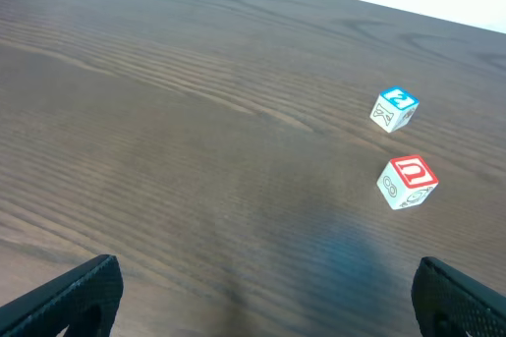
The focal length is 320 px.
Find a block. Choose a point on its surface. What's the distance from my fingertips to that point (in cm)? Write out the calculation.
Where the fingertips would meet: pixel (261, 273), depth ≈ 9.5 cm
Block: pixel (396, 102), depth ≈ 30.9 cm
Forward = object depth - fingertip depth = 30.9 - 9.5 = 21.4 cm
Right of the fingertips ≈ 12.9 cm
Down from the fingertips ≈ -9.0 cm
Total distance = √(forward² + right² + down²) = √(21.4² + 12.9² + (-9.0)²) = 26.6 cm
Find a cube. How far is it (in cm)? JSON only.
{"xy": [407, 180], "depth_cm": 24.5}
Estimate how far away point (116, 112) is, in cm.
30.7
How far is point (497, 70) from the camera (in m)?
0.43
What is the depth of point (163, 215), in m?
0.24
